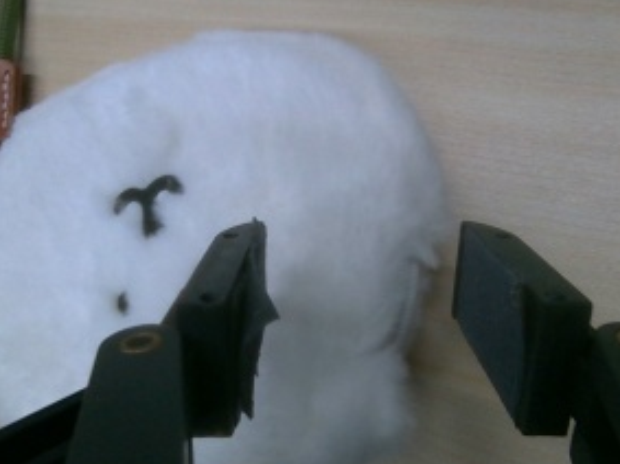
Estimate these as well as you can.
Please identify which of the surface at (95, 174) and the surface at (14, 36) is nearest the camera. For the surface at (95, 174) versus the surface at (14, 36), closer to the camera is the surface at (95, 174).
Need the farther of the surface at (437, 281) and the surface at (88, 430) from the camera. Checking the surface at (437, 281) against the surface at (88, 430), the farther from the camera turns out to be the surface at (437, 281).
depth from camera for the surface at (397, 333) Seen from the camera, the surface at (397, 333) lies at a depth of 12.3 cm.
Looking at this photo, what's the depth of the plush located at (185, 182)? The plush located at (185, 182) sits 13.5 cm from the camera.
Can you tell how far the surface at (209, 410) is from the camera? The estimated depth of the surface at (209, 410) from the camera is 7.3 cm.
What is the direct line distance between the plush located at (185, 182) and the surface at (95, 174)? The vector from the plush located at (185, 182) to the surface at (95, 174) has a length of 3.0 cm.
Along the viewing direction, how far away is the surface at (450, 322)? The distance from the camera to the surface at (450, 322) is 13.0 cm.
